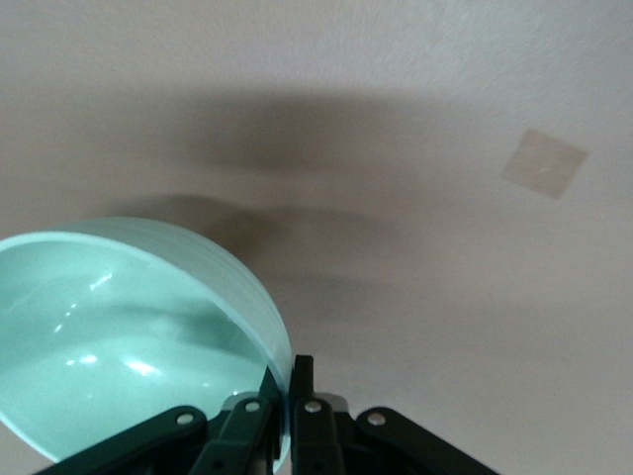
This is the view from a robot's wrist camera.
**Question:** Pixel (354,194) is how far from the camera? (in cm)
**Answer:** 18.8 cm

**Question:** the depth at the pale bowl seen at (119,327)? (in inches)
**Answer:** 7.1 in

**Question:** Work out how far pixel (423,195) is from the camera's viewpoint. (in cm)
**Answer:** 18.4 cm

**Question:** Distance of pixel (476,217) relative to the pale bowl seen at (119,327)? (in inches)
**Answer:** 7.0 in

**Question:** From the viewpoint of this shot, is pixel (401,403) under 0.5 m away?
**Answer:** yes

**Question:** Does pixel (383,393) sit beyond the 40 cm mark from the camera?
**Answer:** no

